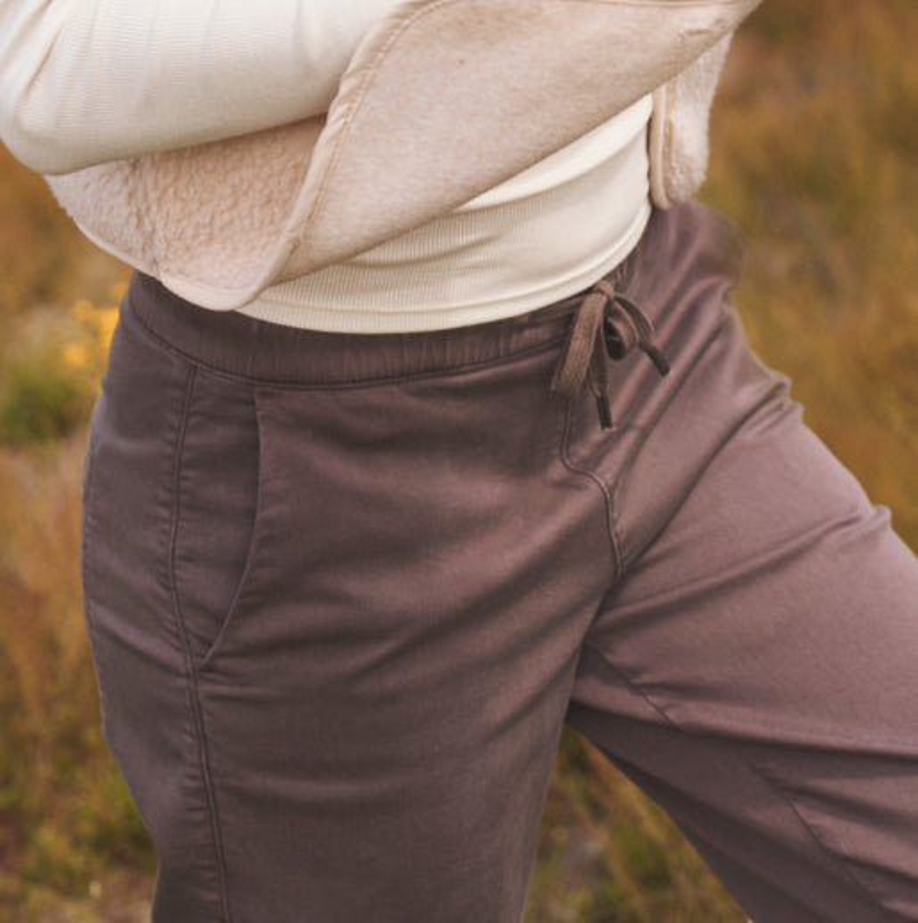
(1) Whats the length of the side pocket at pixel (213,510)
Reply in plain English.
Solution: Estimated 16.5 cm.
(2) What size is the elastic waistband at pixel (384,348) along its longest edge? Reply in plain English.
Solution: around 33.1 cm
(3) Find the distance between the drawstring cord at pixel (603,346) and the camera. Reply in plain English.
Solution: Looks like 114.1 cm.
